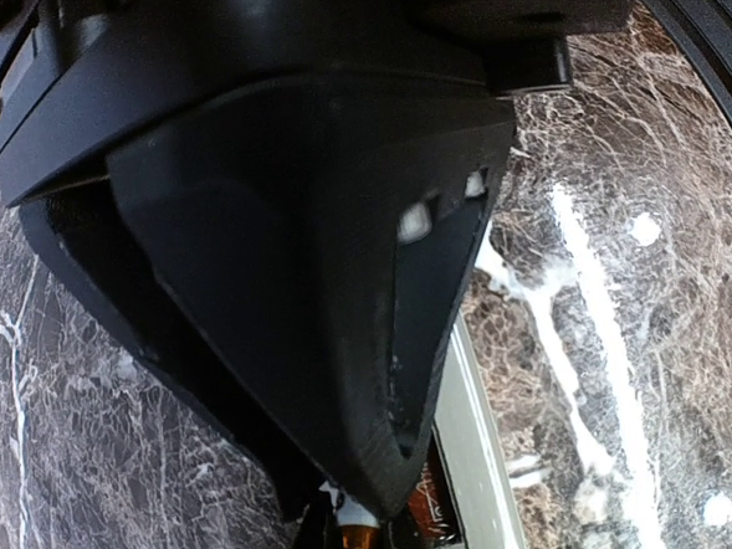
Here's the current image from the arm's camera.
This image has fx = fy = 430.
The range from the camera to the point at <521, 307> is 116 mm.
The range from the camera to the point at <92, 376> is 145 mm.
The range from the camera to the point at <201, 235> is 31 mm.
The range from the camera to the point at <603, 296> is 111 mm.
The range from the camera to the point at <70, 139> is 33 mm.
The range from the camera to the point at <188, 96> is 24 mm.
